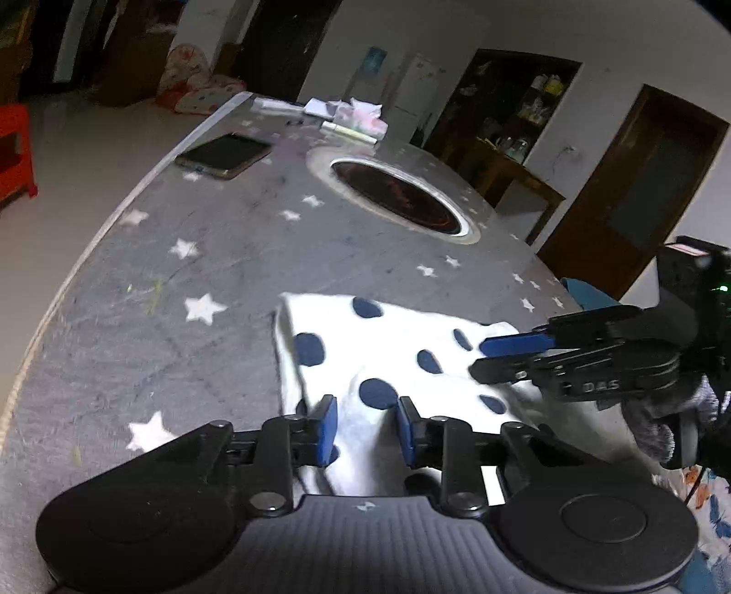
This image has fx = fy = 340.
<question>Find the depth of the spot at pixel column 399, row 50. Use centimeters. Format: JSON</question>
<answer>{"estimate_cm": 359.3}</answer>
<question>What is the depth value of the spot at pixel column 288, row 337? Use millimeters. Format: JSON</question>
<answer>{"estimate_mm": 195}</answer>
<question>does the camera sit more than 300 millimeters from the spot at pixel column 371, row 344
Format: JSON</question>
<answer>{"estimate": false}</answer>
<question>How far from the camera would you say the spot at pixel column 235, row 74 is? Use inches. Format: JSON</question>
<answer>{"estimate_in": 132.0}</answer>
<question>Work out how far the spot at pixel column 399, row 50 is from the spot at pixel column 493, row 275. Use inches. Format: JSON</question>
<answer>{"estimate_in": 191.4}</answer>
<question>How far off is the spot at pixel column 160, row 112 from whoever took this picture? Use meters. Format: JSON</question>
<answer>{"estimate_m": 2.347}</answer>
